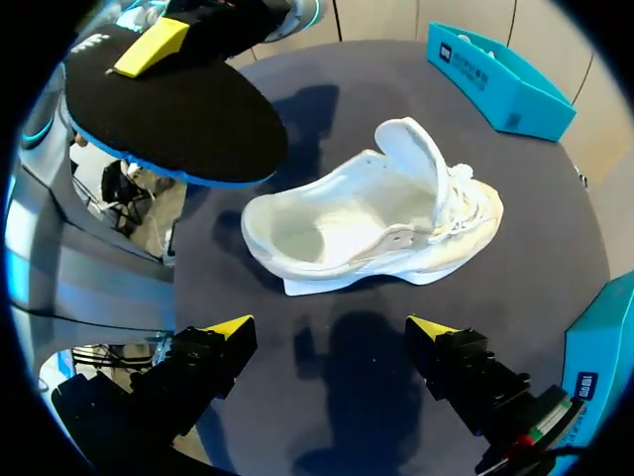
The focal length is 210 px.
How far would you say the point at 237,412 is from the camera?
199 millimetres

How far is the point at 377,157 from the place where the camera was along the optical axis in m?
0.152

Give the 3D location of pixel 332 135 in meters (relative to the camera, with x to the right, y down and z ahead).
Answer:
(0.002, -0.182, 0.317)

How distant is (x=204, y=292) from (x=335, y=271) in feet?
0.729

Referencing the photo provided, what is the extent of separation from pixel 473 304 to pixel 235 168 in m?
0.273

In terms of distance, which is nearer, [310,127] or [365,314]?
[365,314]

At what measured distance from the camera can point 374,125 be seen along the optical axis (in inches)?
12.35

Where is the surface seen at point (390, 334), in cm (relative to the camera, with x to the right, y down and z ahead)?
(6.8, 10.2, 21.3)

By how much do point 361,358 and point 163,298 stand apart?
610 mm

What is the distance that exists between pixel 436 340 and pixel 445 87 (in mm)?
546

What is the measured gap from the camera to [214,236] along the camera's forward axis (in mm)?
288

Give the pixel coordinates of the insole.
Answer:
(167,108)

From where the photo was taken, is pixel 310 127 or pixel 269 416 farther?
pixel 310 127

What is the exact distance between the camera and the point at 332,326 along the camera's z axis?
22.6cm

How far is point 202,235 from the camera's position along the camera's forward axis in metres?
0.293

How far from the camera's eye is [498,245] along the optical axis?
0.725ft

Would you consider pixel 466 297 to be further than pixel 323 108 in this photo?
No

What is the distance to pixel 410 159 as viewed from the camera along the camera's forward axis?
138mm
